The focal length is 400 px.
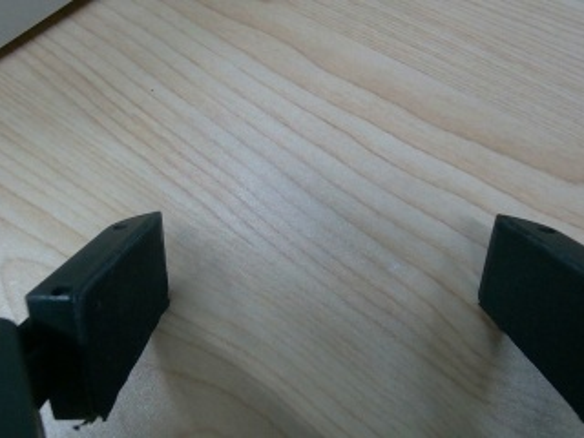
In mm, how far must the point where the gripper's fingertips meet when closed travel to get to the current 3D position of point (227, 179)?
32

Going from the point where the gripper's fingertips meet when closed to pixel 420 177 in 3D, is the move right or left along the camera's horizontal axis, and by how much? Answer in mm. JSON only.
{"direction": "right", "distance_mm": 32}

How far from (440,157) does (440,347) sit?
0.057 m

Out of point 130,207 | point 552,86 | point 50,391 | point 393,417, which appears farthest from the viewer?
point 552,86

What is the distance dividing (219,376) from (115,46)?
0.402 feet

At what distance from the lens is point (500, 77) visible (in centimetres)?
13.8

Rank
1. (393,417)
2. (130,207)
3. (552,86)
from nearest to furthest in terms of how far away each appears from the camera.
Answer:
(393,417) → (130,207) → (552,86)

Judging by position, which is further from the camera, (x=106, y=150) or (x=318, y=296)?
(x=106, y=150)

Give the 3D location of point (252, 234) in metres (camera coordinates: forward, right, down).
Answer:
(0.109, -0.011, 0.004)

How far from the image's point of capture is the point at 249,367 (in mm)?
93

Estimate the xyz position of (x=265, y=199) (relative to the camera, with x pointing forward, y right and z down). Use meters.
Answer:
(0.114, -0.008, -0.006)

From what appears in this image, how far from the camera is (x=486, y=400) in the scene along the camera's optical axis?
0.297 feet

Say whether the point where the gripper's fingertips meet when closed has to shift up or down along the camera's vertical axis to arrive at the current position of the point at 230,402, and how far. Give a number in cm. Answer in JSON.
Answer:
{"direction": "down", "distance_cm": 3.5}

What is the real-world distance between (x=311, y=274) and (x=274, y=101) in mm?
61

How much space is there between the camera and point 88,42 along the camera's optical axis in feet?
0.474

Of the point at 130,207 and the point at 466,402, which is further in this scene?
the point at 130,207

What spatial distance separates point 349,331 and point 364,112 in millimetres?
71

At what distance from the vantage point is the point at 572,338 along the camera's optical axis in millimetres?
68

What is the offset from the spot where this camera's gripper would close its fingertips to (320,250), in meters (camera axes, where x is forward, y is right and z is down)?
(-0.006, 0.001, 0.002)

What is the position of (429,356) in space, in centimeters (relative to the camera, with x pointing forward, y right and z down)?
(9.5, 3.3, 3.3)

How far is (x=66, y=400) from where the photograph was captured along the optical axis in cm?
6.1

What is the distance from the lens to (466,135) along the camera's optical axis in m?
0.126

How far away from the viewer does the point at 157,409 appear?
8.9 cm

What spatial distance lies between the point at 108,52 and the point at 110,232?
0.314 ft

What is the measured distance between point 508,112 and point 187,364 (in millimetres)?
124

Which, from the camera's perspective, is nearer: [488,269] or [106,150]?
[488,269]

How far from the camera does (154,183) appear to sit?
0.382 feet
